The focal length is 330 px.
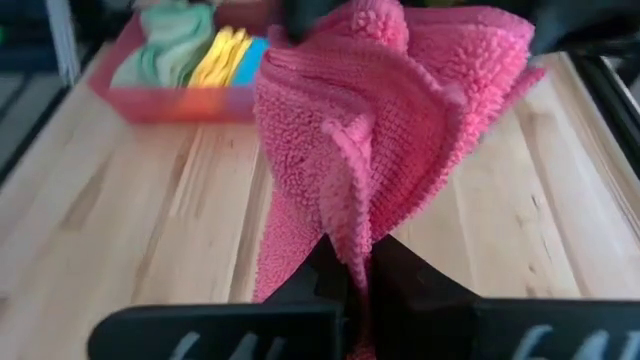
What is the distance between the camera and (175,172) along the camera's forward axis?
1.272 ft

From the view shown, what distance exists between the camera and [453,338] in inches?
1.63

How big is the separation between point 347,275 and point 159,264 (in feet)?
1.032

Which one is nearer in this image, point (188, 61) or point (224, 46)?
point (188, 61)

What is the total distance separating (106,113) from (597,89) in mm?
653

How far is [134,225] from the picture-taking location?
352 mm

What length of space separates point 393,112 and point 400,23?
1.21 inches

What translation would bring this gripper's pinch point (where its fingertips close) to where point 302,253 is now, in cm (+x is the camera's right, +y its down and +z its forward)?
(-1.9, 0.7, 0.5)

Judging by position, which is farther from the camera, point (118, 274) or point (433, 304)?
point (118, 274)

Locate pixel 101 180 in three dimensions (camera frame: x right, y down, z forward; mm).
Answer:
(-274, -1, 390)

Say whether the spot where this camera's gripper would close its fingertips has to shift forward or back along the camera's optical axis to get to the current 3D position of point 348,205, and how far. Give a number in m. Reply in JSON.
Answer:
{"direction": "back", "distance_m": 0.030}

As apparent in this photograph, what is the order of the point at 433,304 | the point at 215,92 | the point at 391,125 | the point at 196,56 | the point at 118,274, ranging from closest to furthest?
the point at 433,304 < the point at 391,125 < the point at 118,274 < the point at 215,92 < the point at 196,56

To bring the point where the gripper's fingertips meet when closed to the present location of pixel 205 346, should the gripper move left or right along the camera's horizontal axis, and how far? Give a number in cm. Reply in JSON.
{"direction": "left", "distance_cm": 2.4}

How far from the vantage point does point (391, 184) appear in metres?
0.090

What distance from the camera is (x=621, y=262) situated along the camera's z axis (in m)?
0.289

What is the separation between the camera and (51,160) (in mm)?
415

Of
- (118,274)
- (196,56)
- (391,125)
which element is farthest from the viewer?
(196,56)

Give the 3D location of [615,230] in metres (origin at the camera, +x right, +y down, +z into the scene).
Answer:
(0.276, 0.047, 0.306)

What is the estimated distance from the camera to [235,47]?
0.450m

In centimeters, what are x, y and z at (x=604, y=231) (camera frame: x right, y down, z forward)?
(26.6, 4.8, 30.7)

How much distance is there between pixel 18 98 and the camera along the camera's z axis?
1.610 feet

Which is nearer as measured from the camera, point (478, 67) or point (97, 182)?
point (478, 67)

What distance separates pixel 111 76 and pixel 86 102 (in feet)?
0.396

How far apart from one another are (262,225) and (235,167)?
3.47 inches

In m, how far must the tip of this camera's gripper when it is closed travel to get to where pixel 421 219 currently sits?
0.237

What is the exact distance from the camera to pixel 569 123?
0.380 m

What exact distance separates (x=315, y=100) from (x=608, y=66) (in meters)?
0.494
